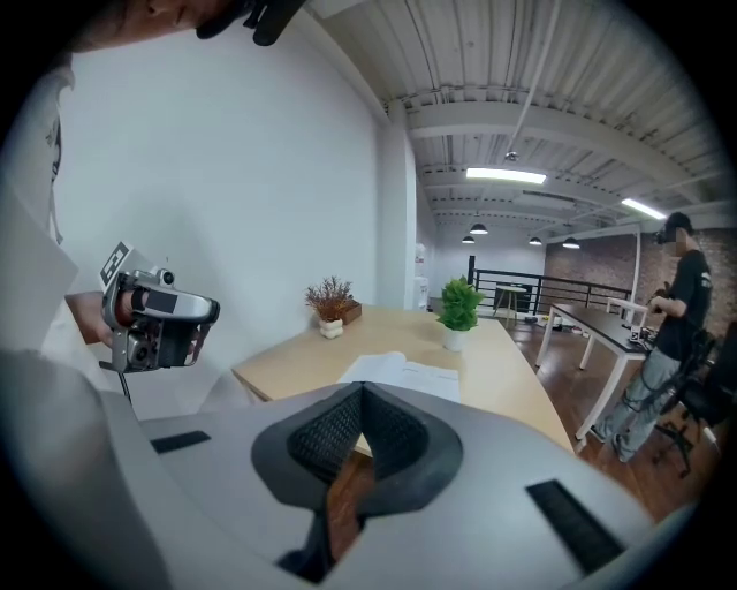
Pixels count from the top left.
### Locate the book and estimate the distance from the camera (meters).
column 403, row 372, 0.51 m

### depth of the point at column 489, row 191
3.36 m

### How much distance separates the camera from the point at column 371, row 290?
1.61 m

